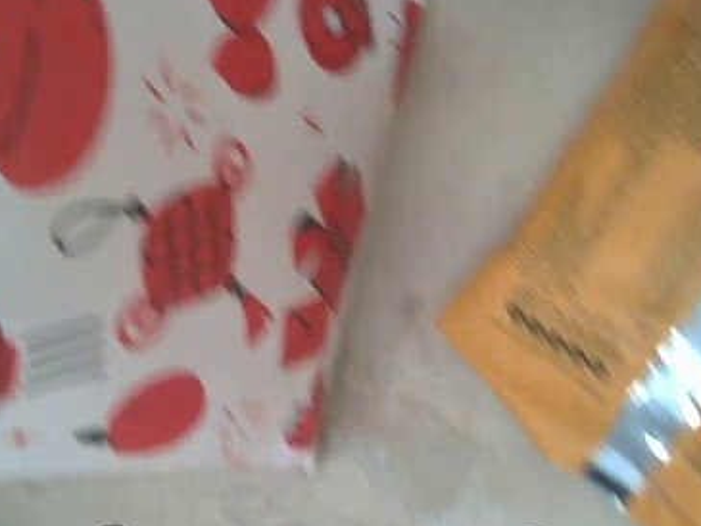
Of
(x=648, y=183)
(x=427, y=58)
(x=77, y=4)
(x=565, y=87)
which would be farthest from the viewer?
(x=427, y=58)

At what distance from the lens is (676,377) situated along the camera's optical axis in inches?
8.57

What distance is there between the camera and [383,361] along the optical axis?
1.007ft

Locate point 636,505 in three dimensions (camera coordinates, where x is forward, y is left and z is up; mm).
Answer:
(238, -91, -77)

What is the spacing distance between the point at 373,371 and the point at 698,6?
171 mm

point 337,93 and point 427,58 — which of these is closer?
point 337,93

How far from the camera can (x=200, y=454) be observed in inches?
10.01

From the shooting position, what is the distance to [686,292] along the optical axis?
0.21 metres

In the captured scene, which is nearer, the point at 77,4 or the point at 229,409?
the point at 77,4

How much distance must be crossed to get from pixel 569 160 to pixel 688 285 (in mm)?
51

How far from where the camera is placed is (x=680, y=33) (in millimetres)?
218

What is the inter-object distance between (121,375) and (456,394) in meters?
0.13

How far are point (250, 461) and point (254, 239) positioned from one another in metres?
0.10

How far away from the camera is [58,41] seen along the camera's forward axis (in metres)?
0.16

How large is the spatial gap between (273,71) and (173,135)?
0.148 ft

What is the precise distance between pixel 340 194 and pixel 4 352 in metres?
0.13

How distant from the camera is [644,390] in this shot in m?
0.22

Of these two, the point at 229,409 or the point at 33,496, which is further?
the point at 33,496

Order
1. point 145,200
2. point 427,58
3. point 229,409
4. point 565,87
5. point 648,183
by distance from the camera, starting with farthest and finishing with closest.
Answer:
point 427,58 → point 565,87 → point 229,409 → point 648,183 → point 145,200

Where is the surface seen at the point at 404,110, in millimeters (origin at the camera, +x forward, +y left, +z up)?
(315, -22, 62)

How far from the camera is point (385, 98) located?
0.28 m

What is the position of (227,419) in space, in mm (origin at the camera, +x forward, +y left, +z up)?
(250, 41, -53)

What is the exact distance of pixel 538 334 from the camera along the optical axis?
24.3cm
